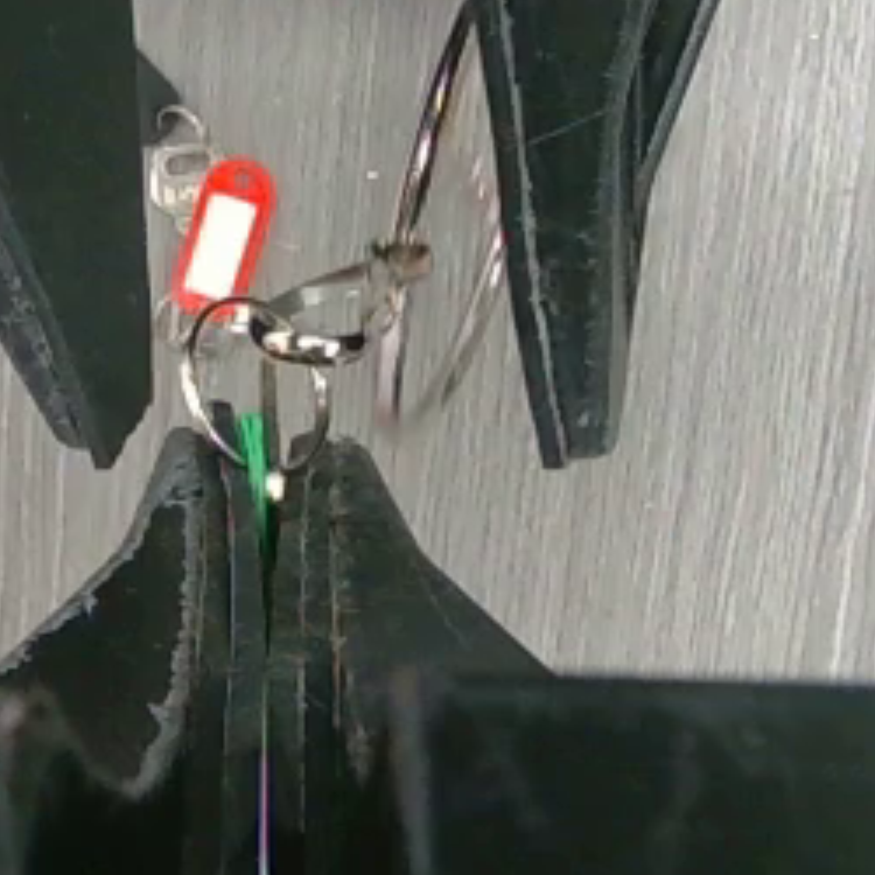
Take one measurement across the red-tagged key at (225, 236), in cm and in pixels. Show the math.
Actual span ≈ 4.5 cm
Edge pixels: (202, 310), (249, 163)
Apparent span = √((249 − 202)² + (310 − 163)²) = 154 px
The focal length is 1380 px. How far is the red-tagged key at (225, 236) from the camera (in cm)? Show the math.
Depth = focal length × actual span / apparent span = 1380 × 4.5 / 154 = 40.3 cm
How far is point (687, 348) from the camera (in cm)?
37.3
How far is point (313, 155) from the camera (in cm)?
40.0
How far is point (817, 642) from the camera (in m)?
0.367
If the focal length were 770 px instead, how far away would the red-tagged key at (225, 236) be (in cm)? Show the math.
Depth = focal length × actual span / apparent span = 770 × 4.5 / 154 = 22.5 cm
